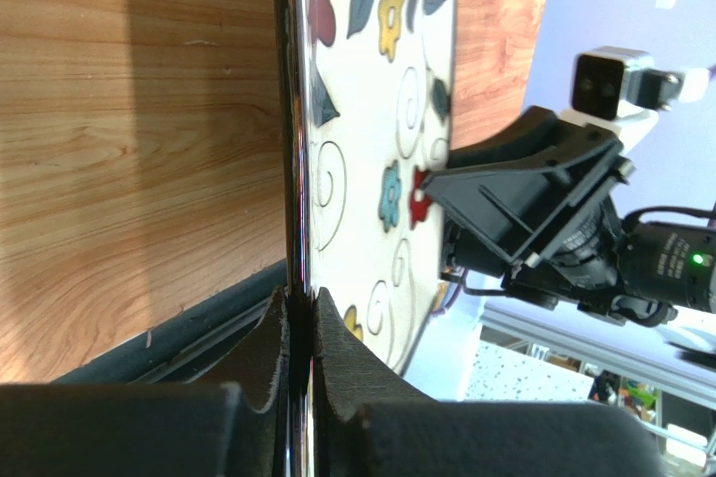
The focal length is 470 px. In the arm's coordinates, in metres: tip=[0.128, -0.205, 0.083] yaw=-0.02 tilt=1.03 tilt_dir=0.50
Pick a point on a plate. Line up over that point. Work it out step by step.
Plate: at (370, 135)
Spot straight below the gripper: (145, 235)
Error right in the image: about 0.082 m
Error up in the image: about 0.033 m
Image right, in the arm's axes = (cos(yaw), sin(yaw)) = (cos(-0.02), sin(-0.02)) = (1.000, -0.020)
Image up, in the arm's axes = (-sin(yaw), cos(yaw)) = (0.020, 1.000)
Move = error right * image right + error up * image up = 0.082 * (1.000, -0.020) + 0.033 * (0.020, 1.000) = (0.083, 0.031) m
Target = tip + move = (0.128, -0.205) + (0.083, 0.031) = (0.211, -0.174) m
Distance to move = sqrt(0.083^2 + 0.031^2) = 0.089 m
Already lined up (within 0.02 m)? 0.089 >= 0.02, so no
